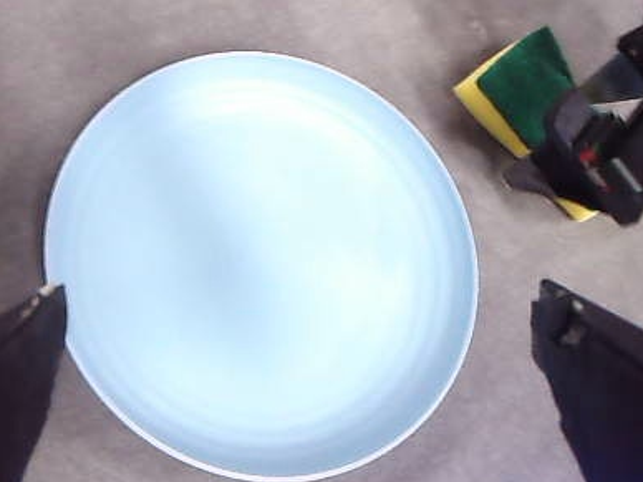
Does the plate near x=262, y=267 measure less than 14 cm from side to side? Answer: no
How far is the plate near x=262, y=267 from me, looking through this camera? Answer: 36.0 cm
